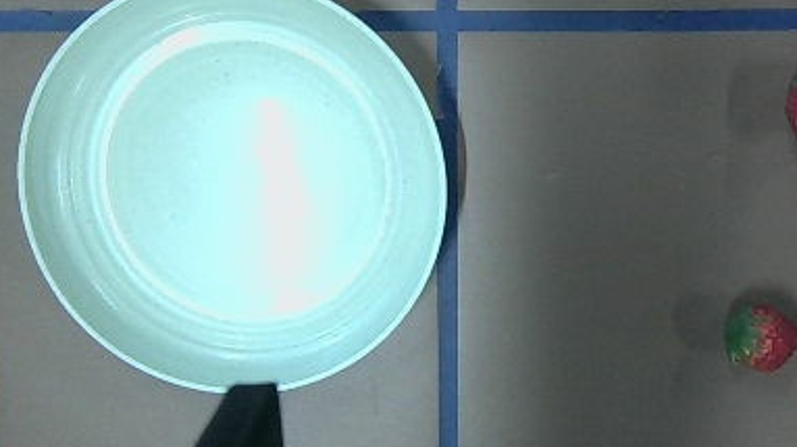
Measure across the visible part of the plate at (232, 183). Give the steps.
True size ≈ 19.7 cm
Opposite edges: (19, 180), (444, 180)
Apparent size = 444 - 19 = 425 px
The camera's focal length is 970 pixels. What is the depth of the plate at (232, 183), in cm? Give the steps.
Depth = focal length * true size / apparent size = 970 * 19.7 / 425 = 45.0 cm
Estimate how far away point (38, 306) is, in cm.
48.5
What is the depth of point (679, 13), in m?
0.450
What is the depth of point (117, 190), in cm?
46.6
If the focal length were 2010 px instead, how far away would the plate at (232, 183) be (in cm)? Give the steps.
Depth = focal length * true size / apparent size = 2010 * 19.7 / 425 = 93.2 cm
